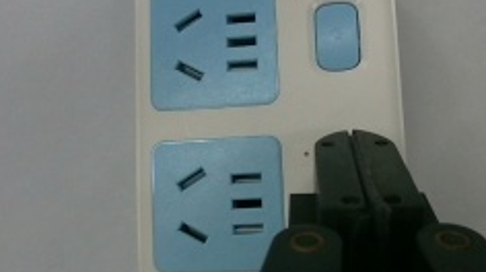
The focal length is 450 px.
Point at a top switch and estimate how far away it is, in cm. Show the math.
Pixel: (338, 31)
Edge pixels: (337, 3), (337, 71)
Apparent size = 71 − 3 = 68 px
True size ≈ 1.8 cm
Depth = focal length × true size / apparent size = 450 × 1.8 / 68 = 11.9 cm
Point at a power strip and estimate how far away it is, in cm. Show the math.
Pixel: (268, 69)
Edge pixels: (138, 118), (399, 108)
Apparent size = √((399 − 138)² + (118 − 108)²) = 261 px
True size ≈ 6.8 cm
Depth = focal length × true size / apparent size = 450 × 6.8 / 261 = 11.7 cm
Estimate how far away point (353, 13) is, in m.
0.117
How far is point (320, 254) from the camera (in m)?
0.068
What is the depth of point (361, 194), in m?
0.079
